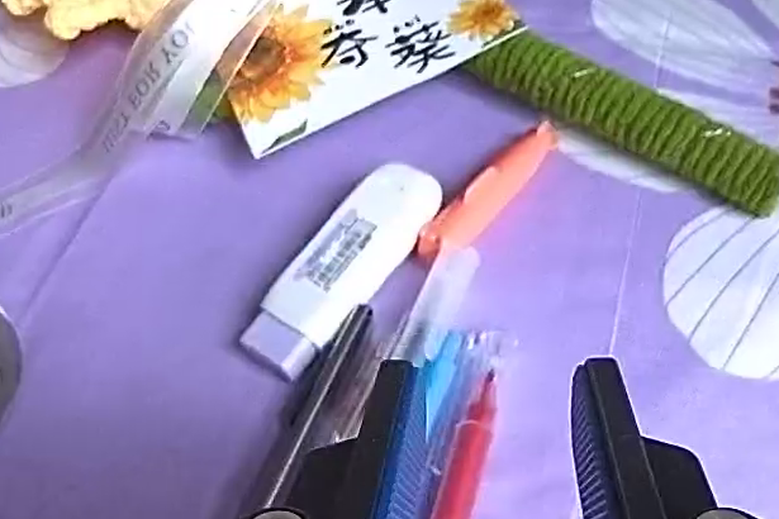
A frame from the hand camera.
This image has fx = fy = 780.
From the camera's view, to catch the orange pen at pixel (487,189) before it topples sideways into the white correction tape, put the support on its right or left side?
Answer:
left
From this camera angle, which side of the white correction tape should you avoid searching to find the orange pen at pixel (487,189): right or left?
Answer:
left
